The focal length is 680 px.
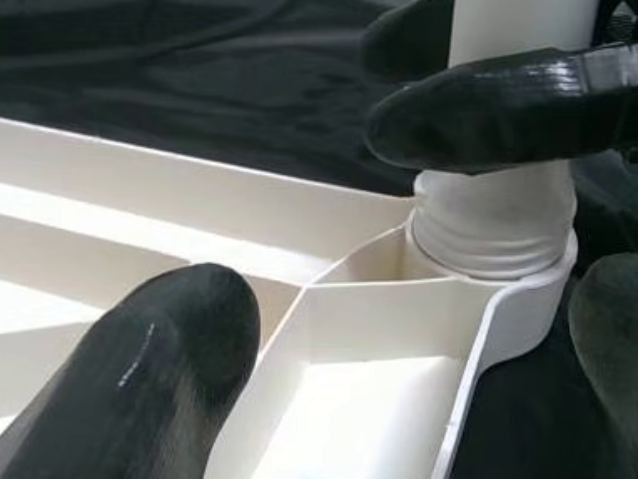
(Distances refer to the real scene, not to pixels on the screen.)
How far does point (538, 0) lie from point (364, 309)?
9.1cm

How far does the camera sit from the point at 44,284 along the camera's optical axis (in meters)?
0.227

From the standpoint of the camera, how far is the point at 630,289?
0.273ft

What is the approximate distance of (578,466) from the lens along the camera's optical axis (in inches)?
6.23

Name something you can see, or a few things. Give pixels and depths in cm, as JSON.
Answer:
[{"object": "corner socket", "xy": [493, 231], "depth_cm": 18.2}, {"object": "tabletop", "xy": [199, 39], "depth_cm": 35.5}]

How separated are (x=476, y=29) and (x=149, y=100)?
17.5 centimetres

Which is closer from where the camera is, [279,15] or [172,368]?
[172,368]

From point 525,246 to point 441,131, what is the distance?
46 millimetres

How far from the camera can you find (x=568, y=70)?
146mm

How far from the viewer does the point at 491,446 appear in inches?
6.65

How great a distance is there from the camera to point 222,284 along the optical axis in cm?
9.5

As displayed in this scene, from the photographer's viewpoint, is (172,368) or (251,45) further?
(251,45)

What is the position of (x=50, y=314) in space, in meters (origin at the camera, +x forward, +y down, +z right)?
(0.218, 0.024, -0.084)

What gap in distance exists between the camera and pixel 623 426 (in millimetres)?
85

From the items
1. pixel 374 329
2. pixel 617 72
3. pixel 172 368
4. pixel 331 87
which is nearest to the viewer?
pixel 172 368

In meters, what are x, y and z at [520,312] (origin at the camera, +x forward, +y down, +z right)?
(0.184, 0.020, 0.055)

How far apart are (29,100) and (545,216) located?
0.235 metres

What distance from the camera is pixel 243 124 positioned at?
29.2 cm
